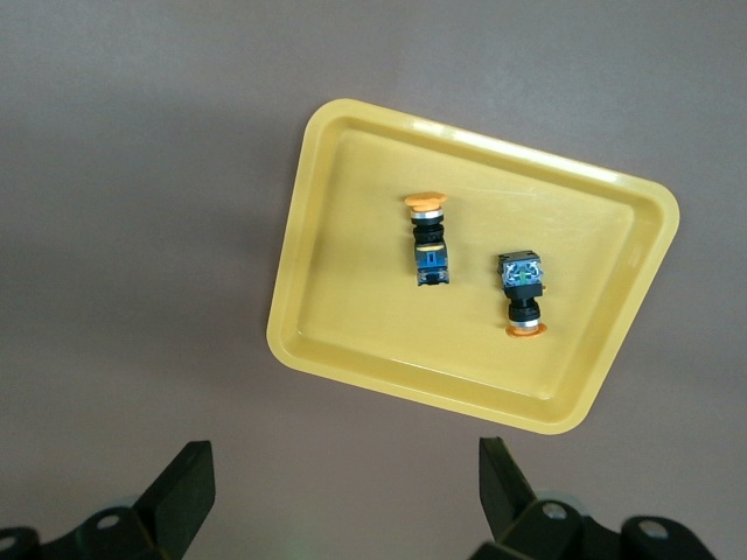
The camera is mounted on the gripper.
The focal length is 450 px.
remaining TCP advance to the yellow tray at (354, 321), in centimetres? Return JSON.
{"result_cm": 30.6}
Determine whether the gripper is lined up with the yellow tray to a tolerance of 3.9 centimetres. Return JSON.
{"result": true}
